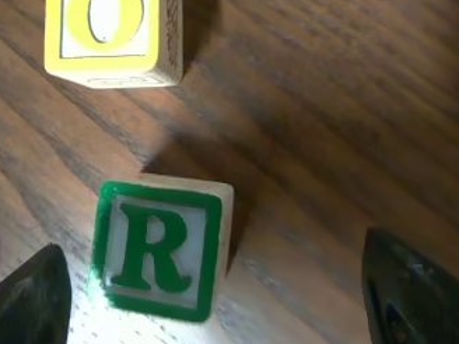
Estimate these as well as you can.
sideways and up-down end effector shift to the green-edged cube at column 165, row 216: 0.8 cm left; 0.5 cm up
the green-edged cube at column 165, row 216 forward offset from the gripper tips along the gripper's pointing direction: 1.4 cm
